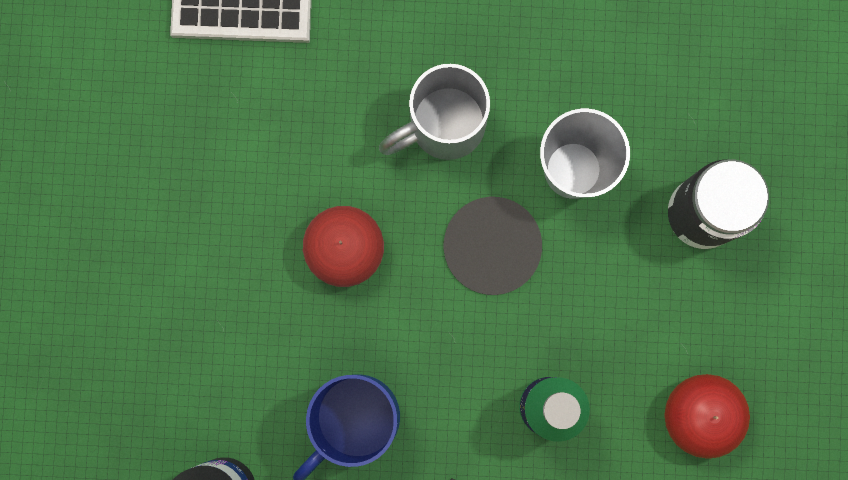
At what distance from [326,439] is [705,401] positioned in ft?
1.129

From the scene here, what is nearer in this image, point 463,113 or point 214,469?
point 214,469

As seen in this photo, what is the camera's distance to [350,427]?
1322 millimetres

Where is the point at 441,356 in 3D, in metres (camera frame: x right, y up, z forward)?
(0.016, -0.108, 1.332)

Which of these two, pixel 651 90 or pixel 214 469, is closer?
pixel 214 469

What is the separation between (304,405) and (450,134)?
286mm

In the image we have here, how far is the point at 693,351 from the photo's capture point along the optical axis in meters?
1.331

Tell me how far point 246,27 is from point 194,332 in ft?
0.947

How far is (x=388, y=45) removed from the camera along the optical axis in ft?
4.457

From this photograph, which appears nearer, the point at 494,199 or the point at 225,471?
the point at 225,471

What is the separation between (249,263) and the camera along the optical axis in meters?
1.341

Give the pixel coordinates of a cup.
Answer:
[584, 154]

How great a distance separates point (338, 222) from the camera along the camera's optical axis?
4.196 feet

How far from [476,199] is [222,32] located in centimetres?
28.4

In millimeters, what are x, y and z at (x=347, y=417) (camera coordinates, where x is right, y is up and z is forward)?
(-70, -163, 1323)

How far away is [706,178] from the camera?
121.3 cm

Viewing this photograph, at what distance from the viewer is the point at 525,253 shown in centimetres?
133.6

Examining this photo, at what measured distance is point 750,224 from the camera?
3.966 ft
